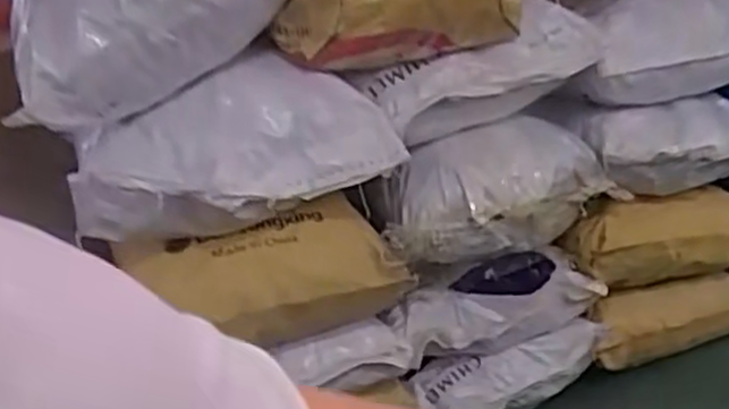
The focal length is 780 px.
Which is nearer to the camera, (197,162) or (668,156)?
(197,162)

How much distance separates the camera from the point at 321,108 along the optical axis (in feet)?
4.220

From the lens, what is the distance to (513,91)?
1.409 m

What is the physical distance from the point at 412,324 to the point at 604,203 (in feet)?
1.416

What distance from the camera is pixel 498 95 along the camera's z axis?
1.394 meters

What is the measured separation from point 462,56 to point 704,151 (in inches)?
19.34

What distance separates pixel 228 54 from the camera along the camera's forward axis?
3.874ft

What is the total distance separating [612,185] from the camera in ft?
4.650

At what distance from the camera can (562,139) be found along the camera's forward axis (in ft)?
4.710

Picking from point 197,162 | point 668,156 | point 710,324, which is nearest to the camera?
point 197,162

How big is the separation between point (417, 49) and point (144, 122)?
0.440 metres

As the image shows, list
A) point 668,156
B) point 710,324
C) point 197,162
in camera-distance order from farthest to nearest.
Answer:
point 710,324
point 668,156
point 197,162

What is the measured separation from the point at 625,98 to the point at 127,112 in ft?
2.793

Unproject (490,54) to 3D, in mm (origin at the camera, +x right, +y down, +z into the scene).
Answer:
(226, -258, 1386)

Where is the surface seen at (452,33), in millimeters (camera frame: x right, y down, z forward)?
(156, -284, 1349)

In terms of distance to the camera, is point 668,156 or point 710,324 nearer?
point 668,156

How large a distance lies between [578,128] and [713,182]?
1.077 ft

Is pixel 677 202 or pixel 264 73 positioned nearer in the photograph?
pixel 264 73

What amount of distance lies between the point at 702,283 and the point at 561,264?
0.387m

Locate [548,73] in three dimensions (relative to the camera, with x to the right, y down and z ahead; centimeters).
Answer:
(33.3, -23.4, 140.1)

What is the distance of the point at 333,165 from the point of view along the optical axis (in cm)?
124.8

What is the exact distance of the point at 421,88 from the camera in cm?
130.7

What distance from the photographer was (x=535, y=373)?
58.79 inches
